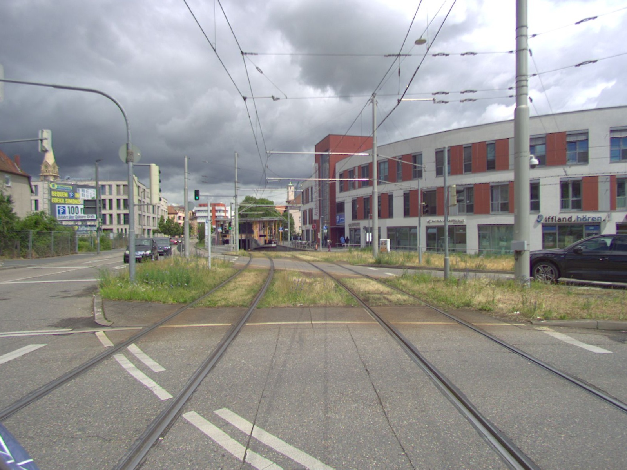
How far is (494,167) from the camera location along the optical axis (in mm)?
37958

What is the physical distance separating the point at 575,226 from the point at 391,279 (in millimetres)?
26183

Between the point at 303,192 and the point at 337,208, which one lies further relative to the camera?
the point at 303,192

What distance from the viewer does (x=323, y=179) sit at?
207 ft

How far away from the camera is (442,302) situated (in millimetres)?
9541

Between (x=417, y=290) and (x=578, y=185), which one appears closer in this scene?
(x=417, y=290)

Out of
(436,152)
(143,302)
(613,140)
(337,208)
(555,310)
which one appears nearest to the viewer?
(555,310)

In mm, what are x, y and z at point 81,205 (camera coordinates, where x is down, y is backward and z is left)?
(-3241, -42991, 25886)

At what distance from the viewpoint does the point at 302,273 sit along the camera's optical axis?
67.3 feet

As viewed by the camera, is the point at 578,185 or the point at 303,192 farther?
the point at 303,192

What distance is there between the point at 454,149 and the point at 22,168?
61986 millimetres

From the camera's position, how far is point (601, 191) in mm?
33896

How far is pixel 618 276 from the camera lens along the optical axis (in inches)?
464

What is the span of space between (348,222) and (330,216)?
4.98 metres

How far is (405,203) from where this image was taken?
44307 mm

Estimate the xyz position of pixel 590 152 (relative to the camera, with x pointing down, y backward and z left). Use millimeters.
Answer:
(-6901, -34185, -23748)

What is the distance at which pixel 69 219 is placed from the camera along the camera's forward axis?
137 ft

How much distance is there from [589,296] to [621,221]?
1107 inches

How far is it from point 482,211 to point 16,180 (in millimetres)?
63798

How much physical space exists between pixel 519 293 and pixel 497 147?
3163cm

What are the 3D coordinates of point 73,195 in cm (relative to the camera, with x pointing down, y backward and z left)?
(-419, -4208, 2630)

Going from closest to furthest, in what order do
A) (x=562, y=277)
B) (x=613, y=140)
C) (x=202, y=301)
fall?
(x=202, y=301)
(x=562, y=277)
(x=613, y=140)

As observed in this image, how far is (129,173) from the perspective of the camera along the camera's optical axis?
11.0 m
